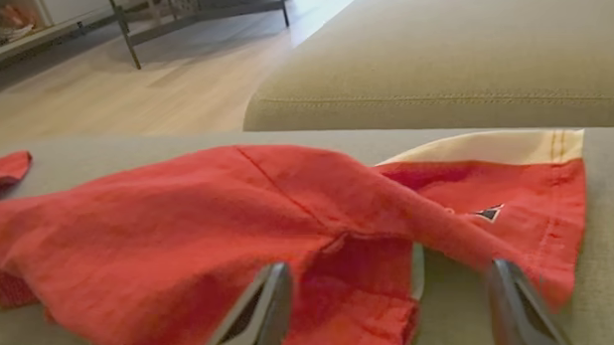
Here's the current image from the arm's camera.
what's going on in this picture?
a crumpled piece of red fabric with a cream section lies on a greyish padded surface in front of a gripper, with a wooden floor and some furniture behind it.
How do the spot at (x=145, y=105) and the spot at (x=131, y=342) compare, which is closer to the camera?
The spot at (x=131, y=342) is closest.
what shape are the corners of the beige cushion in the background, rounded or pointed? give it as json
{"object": "beige cushion", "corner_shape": "rounded"}
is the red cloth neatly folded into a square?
no, it's crumpled
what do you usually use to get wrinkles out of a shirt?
an iron
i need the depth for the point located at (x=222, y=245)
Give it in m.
0.197 m.
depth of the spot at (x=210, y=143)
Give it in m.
Around 0.451 m.
